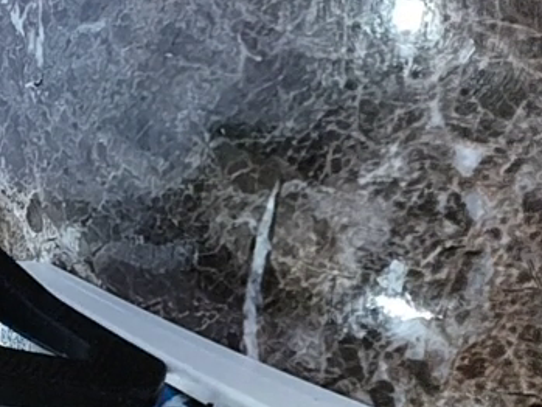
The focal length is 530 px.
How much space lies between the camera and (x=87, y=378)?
0.092 m

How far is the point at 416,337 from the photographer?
0.090 metres

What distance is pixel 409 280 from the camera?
90 millimetres

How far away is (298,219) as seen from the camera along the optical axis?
0.106m

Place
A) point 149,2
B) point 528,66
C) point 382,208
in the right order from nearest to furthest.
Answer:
point 528,66 → point 382,208 → point 149,2

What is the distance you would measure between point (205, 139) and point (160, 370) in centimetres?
5.3

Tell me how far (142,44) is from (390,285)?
0.090m

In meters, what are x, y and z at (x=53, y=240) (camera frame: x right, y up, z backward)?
(-0.079, -0.014, -0.184)

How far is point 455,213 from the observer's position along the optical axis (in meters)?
0.083

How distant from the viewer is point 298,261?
107 mm

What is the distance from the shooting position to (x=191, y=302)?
0.132 m

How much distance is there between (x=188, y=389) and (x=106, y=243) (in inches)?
2.64

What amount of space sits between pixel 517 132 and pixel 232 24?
6.6cm

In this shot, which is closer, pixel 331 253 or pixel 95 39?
pixel 331 253

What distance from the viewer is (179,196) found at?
0.428 ft

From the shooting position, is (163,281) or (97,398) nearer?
(97,398)

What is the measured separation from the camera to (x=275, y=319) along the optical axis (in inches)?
4.43

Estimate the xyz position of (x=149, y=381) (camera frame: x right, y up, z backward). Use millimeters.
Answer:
(-23, -35, -98)

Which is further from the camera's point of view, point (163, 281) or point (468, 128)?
point (163, 281)

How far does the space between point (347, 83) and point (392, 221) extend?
0.085ft

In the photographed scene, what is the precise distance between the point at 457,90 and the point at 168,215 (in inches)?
3.16

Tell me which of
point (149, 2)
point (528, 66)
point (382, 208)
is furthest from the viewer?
point (149, 2)

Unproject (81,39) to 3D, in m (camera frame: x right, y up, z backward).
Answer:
(-0.060, 0.053, -0.158)
